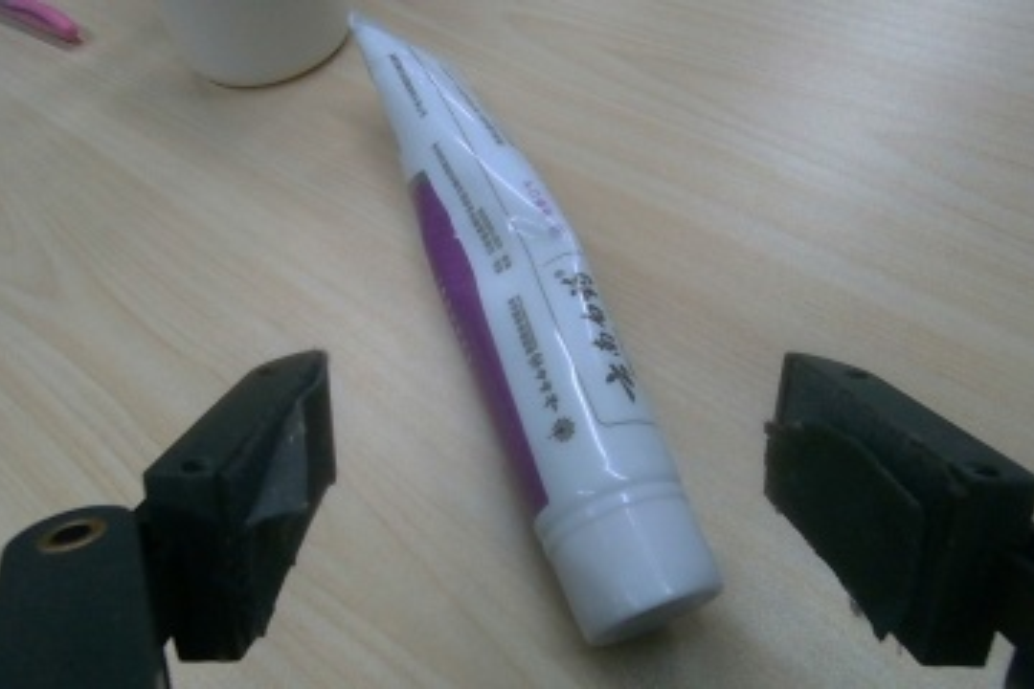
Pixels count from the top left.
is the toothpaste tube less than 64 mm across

yes

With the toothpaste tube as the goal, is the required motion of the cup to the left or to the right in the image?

right

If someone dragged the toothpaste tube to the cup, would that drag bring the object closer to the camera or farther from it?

farther

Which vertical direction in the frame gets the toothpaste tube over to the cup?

up

